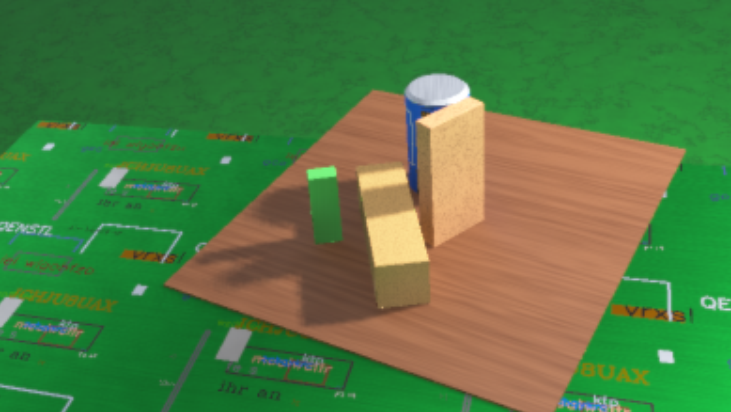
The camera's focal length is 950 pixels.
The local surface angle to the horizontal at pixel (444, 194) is 90 deg.
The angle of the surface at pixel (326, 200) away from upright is 0 deg.
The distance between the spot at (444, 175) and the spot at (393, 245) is 9 cm.
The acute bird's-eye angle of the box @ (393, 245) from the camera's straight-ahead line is 4 deg.
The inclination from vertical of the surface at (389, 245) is 90 deg.
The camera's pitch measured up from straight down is 55 deg.
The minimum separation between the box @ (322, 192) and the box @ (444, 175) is 8 cm.
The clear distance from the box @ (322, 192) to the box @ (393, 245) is 2 cm.
